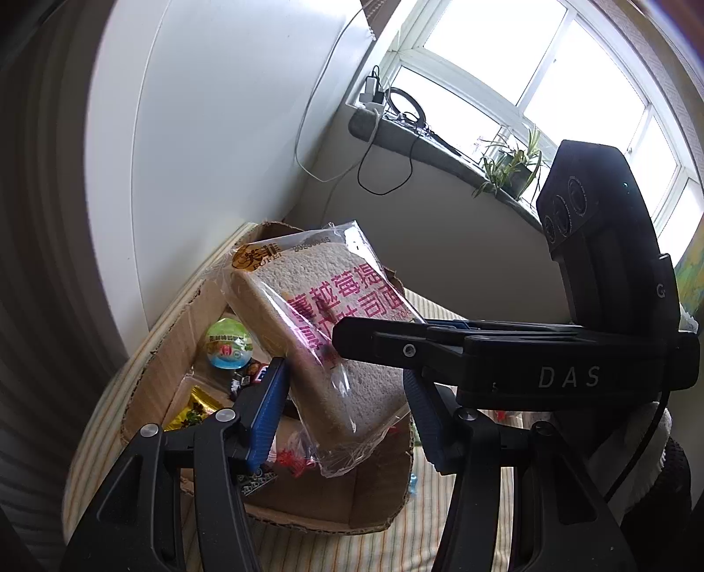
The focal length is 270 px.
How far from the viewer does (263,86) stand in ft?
0.66

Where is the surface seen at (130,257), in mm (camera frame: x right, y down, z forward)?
(-143, -23, 136)

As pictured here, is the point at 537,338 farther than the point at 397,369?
No

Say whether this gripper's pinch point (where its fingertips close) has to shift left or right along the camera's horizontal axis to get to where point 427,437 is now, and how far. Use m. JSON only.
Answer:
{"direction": "right", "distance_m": 0.027}

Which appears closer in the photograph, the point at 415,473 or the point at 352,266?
the point at 352,266

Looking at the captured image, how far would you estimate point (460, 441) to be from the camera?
0.224 feet

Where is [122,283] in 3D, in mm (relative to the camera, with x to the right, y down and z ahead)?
(-150, -6, 135)

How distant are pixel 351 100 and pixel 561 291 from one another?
3.090ft

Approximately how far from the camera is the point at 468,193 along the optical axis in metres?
0.65

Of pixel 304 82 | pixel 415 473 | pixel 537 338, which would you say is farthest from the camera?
pixel 304 82

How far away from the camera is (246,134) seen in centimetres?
23.7

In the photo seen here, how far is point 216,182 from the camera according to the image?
9.09 inches

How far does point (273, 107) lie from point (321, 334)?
285 millimetres

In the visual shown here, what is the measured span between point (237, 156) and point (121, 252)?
0.17 metres

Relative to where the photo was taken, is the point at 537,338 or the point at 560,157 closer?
the point at 537,338

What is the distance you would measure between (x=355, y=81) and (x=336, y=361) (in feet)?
2.28

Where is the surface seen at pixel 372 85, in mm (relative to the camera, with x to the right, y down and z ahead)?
(76, -604, 616)

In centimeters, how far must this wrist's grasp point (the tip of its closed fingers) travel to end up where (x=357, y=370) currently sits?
1.3

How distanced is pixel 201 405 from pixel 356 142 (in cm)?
66.4

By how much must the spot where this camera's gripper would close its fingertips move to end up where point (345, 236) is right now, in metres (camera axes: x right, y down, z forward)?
(0.000, -0.067, 0.025)

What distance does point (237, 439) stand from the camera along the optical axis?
2.74 inches

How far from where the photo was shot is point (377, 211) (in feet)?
2.36

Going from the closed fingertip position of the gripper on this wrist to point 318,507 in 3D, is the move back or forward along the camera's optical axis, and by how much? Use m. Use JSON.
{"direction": "forward", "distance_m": 0.020}

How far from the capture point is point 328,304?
127 millimetres

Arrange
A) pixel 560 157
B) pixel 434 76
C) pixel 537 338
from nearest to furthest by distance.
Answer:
pixel 537 338 < pixel 560 157 < pixel 434 76

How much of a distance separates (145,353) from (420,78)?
60.10 inches

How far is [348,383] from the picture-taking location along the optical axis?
4.53 inches
